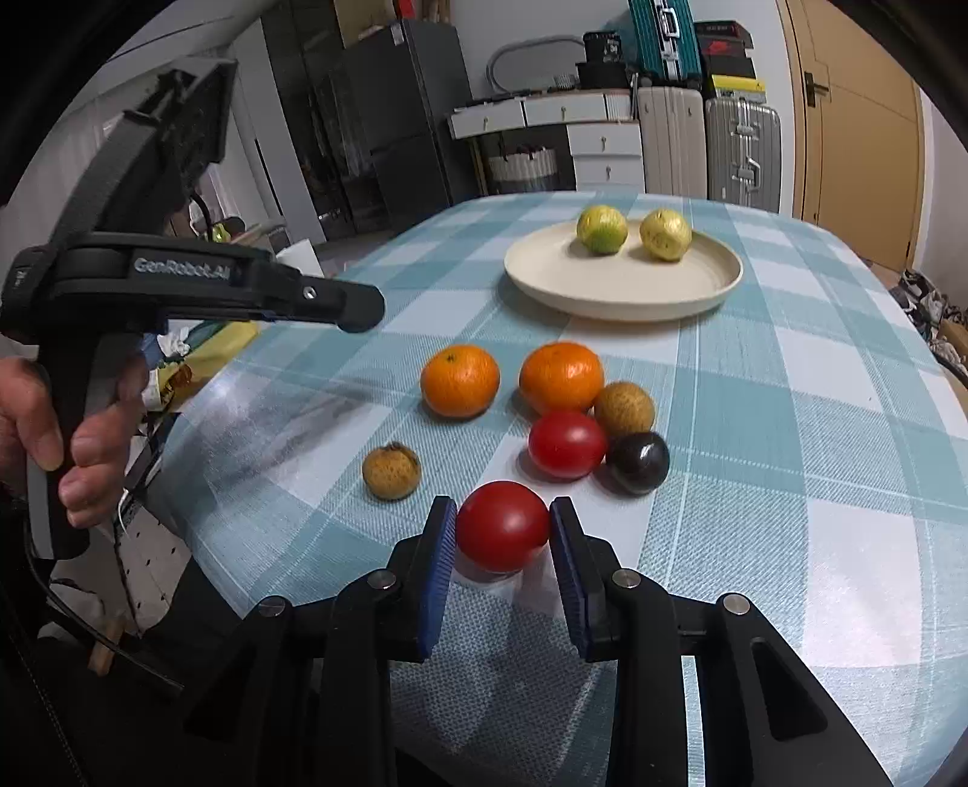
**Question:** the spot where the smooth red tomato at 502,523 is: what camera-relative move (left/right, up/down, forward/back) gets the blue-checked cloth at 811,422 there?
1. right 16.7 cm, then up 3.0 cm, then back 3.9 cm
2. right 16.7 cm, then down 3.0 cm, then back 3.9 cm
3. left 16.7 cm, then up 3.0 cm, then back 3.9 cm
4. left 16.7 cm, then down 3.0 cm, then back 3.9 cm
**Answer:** 4. left 16.7 cm, then down 3.0 cm, then back 3.9 cm

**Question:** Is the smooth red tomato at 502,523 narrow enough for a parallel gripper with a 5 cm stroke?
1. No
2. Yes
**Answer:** 2. Yes

